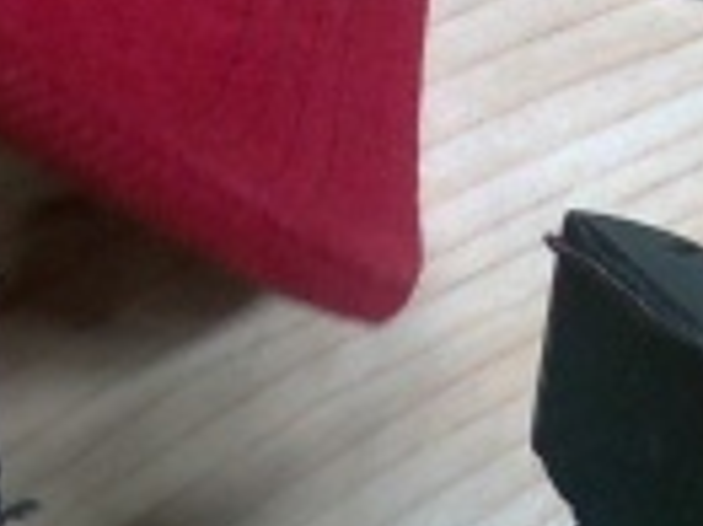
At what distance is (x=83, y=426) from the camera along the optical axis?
0.436 ft

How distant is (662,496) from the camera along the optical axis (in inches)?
3.43

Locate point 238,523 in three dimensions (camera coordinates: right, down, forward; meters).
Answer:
(-0.013, 0.030, 0.135)

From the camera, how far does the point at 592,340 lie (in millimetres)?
96

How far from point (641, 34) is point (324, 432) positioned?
0.088 meters

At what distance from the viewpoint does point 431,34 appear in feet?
0.579

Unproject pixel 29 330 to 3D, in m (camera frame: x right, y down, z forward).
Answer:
(-0.039, 0.008, 0.135)

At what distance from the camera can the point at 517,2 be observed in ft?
0.607

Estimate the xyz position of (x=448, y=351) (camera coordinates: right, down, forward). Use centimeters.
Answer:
(1.2, 1.1, 15.5)

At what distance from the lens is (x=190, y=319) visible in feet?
0.470

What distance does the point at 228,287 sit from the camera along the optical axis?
0.483 ft

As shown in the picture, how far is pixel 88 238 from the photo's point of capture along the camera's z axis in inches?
5.63

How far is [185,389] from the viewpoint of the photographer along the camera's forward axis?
0.139 metres
